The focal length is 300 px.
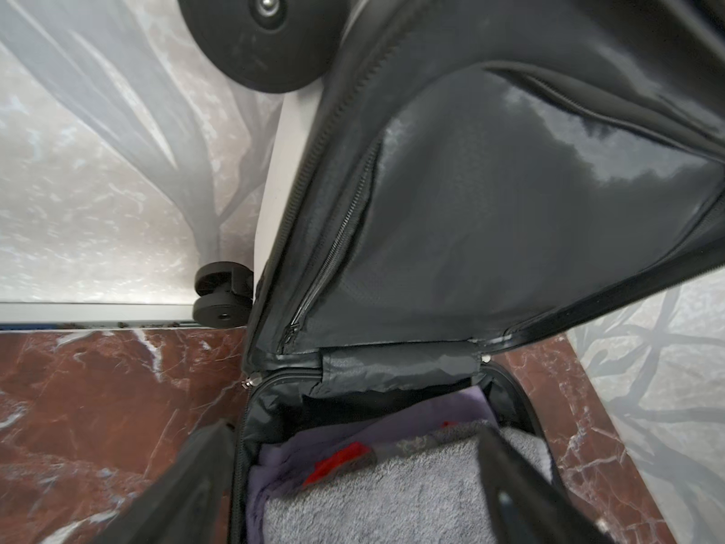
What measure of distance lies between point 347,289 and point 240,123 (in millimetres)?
147

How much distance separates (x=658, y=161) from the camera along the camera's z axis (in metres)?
0.176

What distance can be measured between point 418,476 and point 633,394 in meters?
0.649

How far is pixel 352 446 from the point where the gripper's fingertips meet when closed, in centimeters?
25.9

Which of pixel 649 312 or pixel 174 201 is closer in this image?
pixel 174 201

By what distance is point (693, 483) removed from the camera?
0.592m

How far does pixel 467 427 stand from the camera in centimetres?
36.0

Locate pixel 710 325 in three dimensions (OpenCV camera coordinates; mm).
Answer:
(639, 92, 585)

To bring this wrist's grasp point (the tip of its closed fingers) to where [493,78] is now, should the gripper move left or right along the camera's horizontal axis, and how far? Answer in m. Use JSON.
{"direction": "right", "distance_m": 0.054}

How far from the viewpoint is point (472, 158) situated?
0.148 meters

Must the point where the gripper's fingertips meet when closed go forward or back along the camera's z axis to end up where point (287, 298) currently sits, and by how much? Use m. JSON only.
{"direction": "forward", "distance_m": 0.103}

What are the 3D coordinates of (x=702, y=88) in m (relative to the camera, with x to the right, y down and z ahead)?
(0.131, -0.066, 0.122)

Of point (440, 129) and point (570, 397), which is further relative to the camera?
point (570, 397)

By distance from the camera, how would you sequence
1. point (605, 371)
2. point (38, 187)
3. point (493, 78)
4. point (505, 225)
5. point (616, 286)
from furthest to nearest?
point (605, 371), point (616, 286), point (38, 187), point (505, 225), point (493, 78)

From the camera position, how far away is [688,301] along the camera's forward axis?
2.007ft

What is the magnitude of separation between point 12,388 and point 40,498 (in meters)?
0.100

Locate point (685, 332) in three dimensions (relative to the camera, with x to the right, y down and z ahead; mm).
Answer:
(622, 108, 611)

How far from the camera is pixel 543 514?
0.207 ft

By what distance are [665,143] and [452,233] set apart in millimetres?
114

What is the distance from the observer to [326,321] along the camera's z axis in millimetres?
262

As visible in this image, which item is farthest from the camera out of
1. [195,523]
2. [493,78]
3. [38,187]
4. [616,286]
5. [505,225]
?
[616,286]

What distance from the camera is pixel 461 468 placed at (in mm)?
322

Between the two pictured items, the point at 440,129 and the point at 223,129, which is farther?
the point at 223,129

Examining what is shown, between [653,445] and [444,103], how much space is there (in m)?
0.858

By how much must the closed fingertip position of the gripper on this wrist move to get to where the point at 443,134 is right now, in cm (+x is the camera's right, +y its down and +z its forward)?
(3.9, -10.6, 3.9)

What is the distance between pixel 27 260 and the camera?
0.941ft

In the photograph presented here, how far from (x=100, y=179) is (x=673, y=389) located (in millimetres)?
951
